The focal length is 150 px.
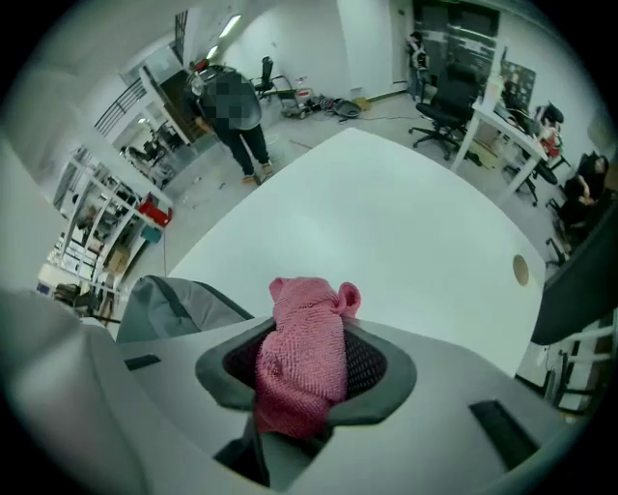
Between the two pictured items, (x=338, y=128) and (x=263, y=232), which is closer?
(x=263, y=232)

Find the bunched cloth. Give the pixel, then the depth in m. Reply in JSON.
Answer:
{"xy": [304, 348], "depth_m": 0.067}

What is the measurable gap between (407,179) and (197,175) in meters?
3.268

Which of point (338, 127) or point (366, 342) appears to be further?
point (338, 127)

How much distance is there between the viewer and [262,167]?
5.166 feet

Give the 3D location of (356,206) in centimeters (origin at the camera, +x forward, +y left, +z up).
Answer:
(23.2, -8.4, 6.4)

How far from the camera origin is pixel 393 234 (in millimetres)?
199

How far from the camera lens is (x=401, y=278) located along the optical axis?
6.77 inches

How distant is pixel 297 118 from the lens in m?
2.244

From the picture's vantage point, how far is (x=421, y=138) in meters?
1.212

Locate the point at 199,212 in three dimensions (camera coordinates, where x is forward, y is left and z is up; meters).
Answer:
(1.700, 1.446, 0.442)

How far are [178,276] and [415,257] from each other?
0.458 metres

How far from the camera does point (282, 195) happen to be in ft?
0.928

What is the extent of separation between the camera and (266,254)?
23.5 cm

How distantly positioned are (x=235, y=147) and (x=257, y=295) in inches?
60.55

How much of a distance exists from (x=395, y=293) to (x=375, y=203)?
14.5 cm

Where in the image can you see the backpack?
(169, 301)

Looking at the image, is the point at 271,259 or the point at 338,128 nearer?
the point at 271,259

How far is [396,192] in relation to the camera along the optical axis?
0.739 feet
